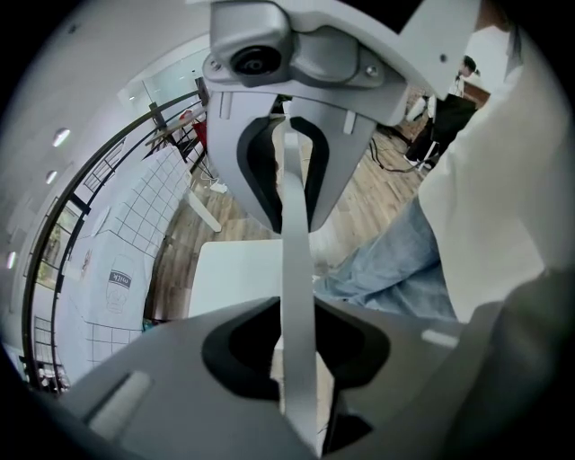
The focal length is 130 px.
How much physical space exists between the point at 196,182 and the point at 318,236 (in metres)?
1.575

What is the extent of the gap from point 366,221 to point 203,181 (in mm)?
1796

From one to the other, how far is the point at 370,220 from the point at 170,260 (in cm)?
178.4

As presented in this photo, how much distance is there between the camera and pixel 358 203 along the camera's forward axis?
3.666 ft

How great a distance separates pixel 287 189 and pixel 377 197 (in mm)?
1352

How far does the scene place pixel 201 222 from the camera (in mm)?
1129

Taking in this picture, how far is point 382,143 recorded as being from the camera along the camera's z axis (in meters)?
1.691

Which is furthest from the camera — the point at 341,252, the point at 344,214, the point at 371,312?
the point at 344,214

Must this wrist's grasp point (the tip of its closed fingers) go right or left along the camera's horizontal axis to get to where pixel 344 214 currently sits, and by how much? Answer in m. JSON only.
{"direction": "right", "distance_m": 0.431}

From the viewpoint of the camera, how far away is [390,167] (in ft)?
4.514

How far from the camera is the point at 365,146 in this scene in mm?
63

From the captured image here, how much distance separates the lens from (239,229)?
1057mm

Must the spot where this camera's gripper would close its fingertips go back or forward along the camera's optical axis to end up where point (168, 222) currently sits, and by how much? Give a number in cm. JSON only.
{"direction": "forward", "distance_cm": 40.0}

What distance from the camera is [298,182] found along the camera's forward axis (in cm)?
11.7

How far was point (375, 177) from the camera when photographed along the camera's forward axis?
1284 millimetres

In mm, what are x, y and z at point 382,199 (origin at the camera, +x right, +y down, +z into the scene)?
(867, -290, 1134)

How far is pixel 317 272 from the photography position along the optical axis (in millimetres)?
857

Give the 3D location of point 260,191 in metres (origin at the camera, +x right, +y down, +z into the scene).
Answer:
(-0.020, -0.025, 0.088)

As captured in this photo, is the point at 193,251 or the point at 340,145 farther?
the point at 193,251

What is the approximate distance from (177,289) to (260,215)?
1255mm

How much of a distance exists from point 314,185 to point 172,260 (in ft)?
4.663

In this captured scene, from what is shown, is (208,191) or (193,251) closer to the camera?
(193,251)

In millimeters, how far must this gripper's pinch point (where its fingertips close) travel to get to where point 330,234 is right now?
917

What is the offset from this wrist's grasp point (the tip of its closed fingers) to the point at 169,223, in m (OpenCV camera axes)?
(-0.591, -0.082, 0.408)

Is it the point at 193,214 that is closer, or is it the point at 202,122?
the point at 193,214

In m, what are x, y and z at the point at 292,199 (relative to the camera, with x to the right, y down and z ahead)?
(0.001, -0.025, 0.108)

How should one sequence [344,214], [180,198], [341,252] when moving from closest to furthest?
[180,198]
[341,252]
[344,214]
